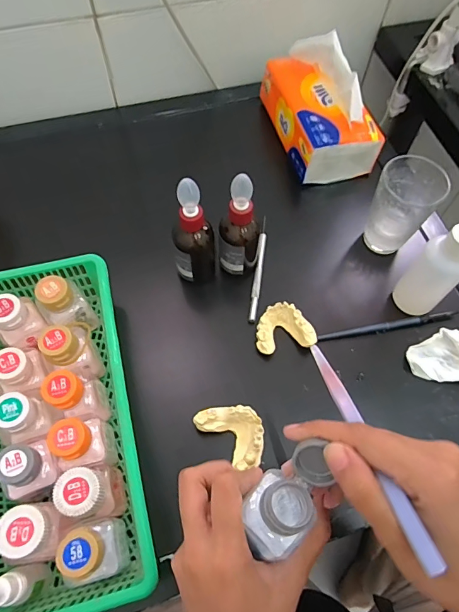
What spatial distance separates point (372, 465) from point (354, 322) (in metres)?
0.314

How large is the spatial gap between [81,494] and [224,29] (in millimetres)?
650

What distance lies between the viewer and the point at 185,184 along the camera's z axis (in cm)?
35.6

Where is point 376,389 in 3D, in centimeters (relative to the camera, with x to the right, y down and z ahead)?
(15.4, 8.9, 41.4)

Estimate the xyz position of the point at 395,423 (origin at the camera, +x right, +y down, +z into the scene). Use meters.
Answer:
(0.167, 0.120, 0.397)

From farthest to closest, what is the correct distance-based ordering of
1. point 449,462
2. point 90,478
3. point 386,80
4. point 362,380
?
1. point 386,80
2. point 362,380
3. point 90,478
4. point 449,462

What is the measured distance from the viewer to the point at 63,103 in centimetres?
84.5

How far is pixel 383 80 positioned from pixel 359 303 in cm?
39.1

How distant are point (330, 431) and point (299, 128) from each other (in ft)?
1.329

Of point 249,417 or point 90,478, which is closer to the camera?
point 90,478

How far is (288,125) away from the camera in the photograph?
21.22 inches

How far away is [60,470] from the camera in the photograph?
1.069 feet

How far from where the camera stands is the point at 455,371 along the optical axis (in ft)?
1.352

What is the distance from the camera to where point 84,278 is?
42.8cm

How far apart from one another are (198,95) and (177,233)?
0.321 metres

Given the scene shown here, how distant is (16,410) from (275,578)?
229mm

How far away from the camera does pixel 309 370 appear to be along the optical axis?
433 millimetres

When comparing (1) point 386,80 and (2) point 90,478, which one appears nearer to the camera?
(2) point 90,478

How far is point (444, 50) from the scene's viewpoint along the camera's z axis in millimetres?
556

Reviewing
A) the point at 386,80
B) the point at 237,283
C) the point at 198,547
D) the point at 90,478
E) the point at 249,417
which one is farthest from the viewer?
the point at 386,80

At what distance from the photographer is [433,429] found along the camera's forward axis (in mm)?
394

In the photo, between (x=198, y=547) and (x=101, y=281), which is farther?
(x=101, y=281)

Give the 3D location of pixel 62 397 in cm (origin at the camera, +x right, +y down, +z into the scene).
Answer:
(-13.5, 7.6, 32.3)
